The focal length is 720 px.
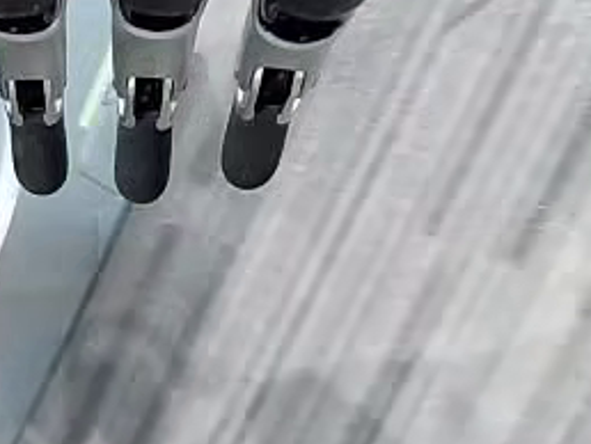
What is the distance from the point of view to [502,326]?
63.1 centimetres

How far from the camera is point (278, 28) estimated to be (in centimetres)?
13.0

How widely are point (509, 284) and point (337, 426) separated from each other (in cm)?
17.5

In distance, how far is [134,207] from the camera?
726mm

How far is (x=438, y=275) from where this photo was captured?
25.51 inches

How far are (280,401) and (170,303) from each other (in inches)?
5.60

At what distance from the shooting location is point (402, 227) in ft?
2.18

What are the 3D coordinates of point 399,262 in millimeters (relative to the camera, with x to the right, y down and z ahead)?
(84, 36, 656)

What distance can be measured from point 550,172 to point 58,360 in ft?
1.46

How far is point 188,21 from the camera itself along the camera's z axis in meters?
0.15

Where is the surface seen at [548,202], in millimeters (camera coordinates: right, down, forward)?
(189, -10, 649)

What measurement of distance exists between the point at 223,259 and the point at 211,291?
0.03 m

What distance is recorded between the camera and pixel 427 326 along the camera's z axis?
639mm

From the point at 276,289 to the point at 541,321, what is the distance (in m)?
0.21

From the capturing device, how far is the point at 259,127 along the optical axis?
6.58 inches

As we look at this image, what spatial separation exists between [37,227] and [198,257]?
179mm

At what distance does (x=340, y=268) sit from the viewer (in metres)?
0.67

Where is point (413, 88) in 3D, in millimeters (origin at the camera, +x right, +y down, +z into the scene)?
(93, -110, 693)
